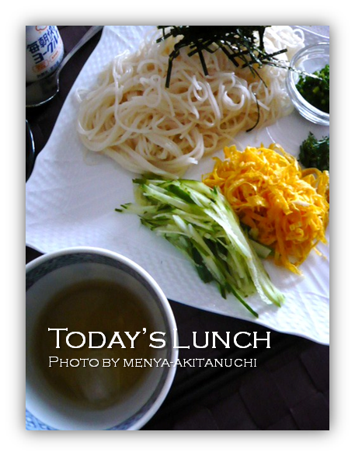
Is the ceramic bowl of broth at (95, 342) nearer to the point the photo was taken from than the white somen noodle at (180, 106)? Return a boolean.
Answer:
true
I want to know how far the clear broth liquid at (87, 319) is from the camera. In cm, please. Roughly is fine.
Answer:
32
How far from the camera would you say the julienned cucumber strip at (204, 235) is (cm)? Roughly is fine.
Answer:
37
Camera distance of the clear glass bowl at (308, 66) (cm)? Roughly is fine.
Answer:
41
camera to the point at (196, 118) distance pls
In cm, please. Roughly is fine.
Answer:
39
